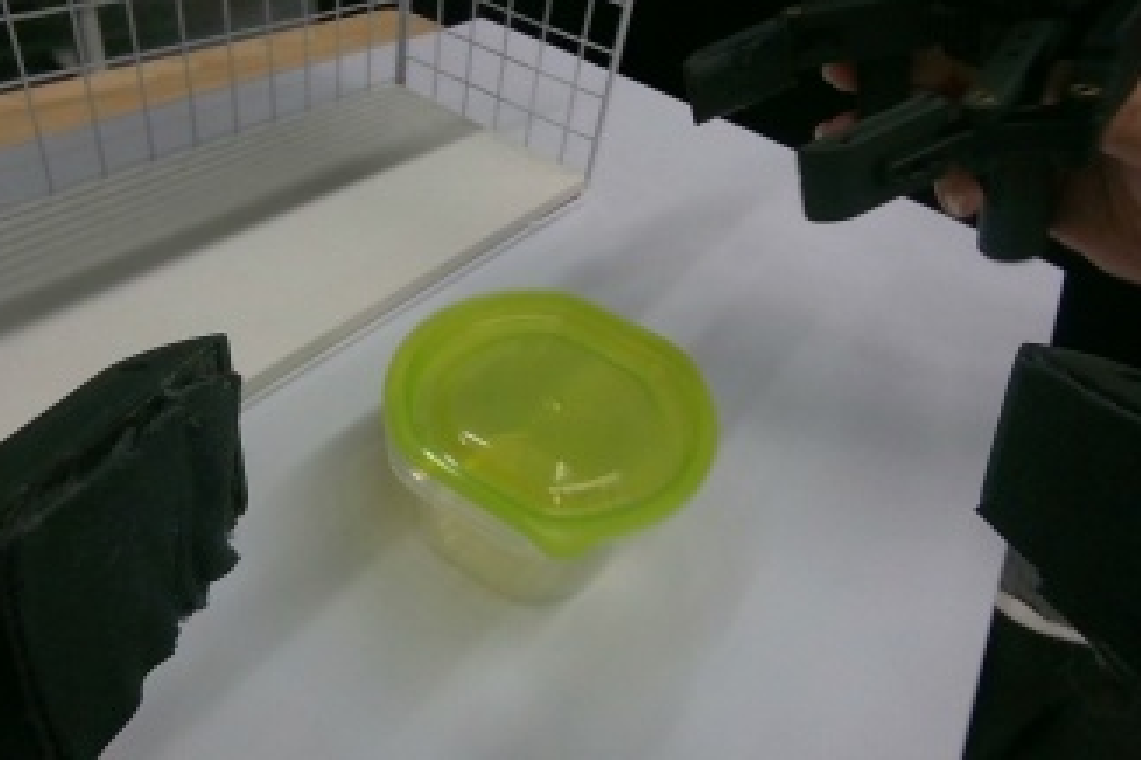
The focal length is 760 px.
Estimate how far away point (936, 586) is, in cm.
28.6
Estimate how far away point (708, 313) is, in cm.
39.4
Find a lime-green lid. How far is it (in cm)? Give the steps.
Pixel: (551, 418)
Endpoints: (416, 327), (686, 496)
Apparent size = √((686 - 416)² + (496 - 327)²) = 319 px
Real size ≈ 10.1 cm
Distance from the camera = focal length × real size / apparent size = 760 × 10.1 / 319 = 24.1 cm
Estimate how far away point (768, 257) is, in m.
0.446
